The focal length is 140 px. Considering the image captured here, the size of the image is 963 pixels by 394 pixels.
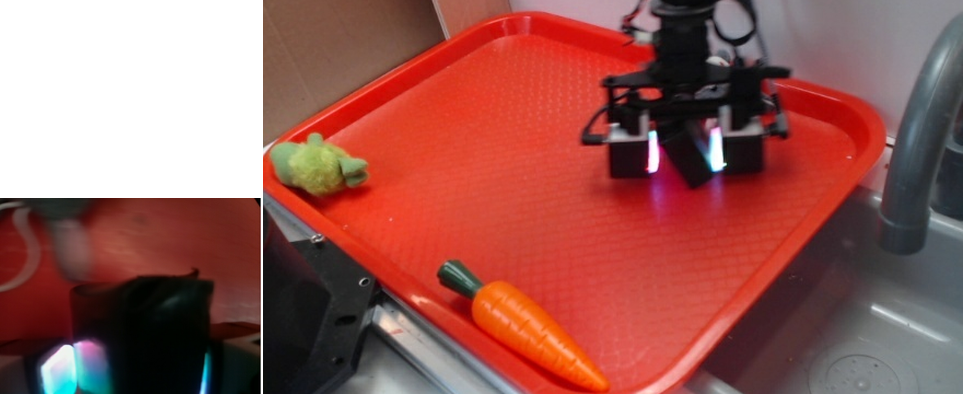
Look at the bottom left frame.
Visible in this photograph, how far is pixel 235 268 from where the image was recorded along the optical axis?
0.079m

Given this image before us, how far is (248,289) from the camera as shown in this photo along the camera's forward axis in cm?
8.2

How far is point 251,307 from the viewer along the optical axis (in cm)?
8.5

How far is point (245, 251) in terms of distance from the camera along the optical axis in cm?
7.8

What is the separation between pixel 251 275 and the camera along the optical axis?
0.266 feet

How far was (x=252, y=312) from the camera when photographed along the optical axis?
8.6cm

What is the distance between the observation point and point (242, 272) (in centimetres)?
8.0

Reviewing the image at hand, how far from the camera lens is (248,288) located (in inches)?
3.24

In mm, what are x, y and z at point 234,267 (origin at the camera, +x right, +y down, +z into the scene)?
(69, -19, 79)

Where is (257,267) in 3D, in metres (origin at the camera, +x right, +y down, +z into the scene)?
(0.090, -0.021, 0.081)

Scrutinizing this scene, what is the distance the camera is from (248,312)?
85 millimetres
